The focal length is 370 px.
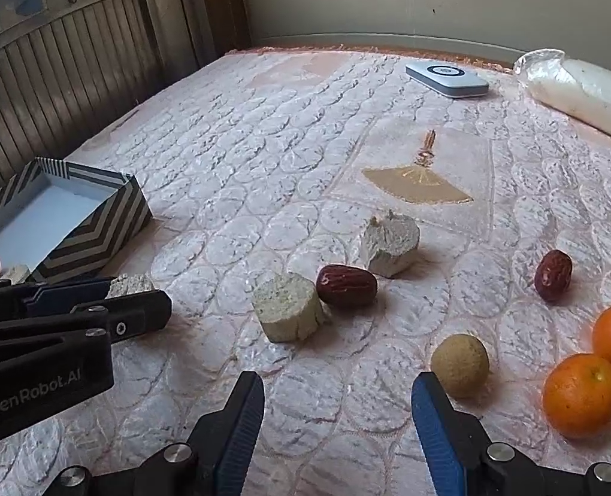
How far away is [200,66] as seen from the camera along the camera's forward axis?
2.389 ft

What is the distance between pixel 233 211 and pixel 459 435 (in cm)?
19.6

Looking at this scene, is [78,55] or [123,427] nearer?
[123,427]

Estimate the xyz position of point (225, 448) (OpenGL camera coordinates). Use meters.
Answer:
(-0.020, -0.046, -0.076)

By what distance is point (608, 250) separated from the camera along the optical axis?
0.172 meters

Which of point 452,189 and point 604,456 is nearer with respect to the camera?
point 604,456

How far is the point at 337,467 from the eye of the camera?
0.386 ft

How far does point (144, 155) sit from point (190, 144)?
0.054 metres

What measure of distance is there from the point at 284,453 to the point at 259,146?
0.242 metres

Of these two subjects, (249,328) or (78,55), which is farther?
(78,55)

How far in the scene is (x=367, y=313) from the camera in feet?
0.550

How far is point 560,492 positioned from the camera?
53 mm

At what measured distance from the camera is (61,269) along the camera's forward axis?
7.43 inches

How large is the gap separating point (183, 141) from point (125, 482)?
1.084 ft

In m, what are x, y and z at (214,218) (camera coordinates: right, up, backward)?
(-0.059, 0.020, -0.237)

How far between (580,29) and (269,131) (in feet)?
2.001

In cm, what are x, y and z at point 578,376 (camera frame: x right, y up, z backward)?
(10.0, -4.4, -10.2)

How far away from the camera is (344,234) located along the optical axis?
0.210 m

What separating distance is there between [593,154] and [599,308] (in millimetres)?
192

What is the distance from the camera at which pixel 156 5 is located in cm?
56.2

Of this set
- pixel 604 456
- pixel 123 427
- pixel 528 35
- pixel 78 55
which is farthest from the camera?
pixel 528 35

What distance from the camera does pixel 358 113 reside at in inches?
12.95

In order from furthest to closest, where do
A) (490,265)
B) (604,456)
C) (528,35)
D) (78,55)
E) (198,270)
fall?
(528,35) > (78,55) > (198,270) > (490,265) > (604,456)
